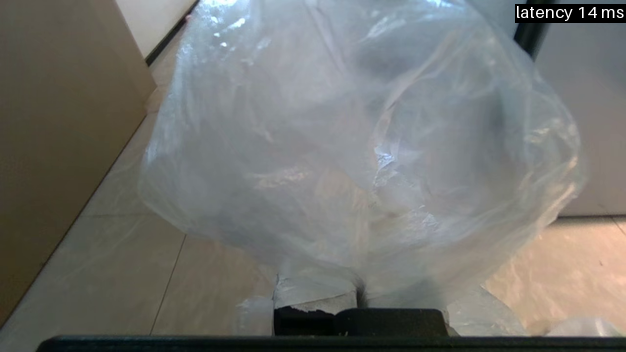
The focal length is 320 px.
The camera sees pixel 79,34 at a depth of 1.07 metres.
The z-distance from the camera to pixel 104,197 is 1.07 metres.
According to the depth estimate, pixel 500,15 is 0.51 metres from the camera.
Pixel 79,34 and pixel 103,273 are 0.81 metres apart.
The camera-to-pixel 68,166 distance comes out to 0.99 metres.
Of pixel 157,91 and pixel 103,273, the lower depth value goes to pixel 103,273.
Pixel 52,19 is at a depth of 0.96 metres.
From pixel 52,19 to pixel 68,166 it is 0.45 metres.
